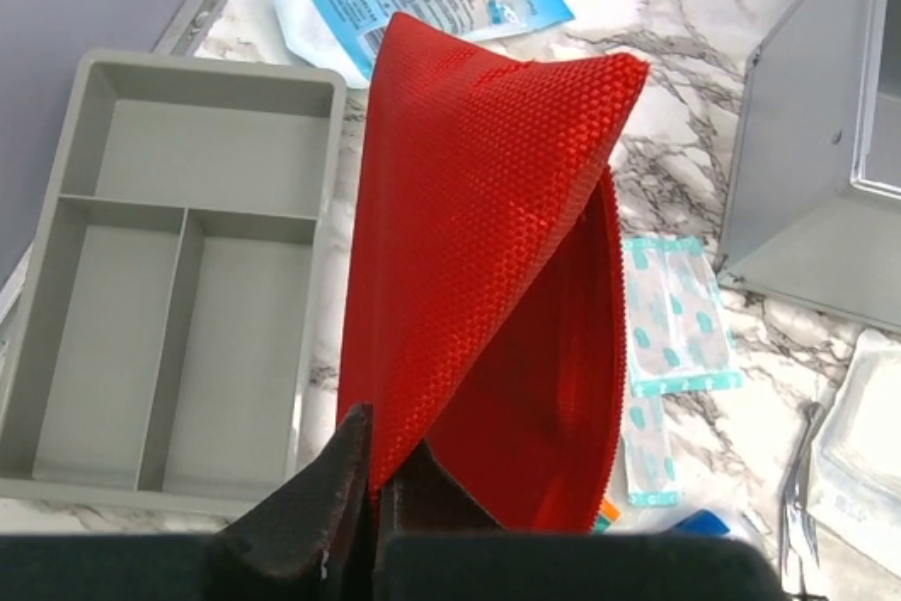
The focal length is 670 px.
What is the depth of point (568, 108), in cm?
9.5
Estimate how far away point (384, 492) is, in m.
0.095
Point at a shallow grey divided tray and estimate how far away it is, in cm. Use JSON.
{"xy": [155, 378], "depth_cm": 31.9}
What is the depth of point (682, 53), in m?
0.414
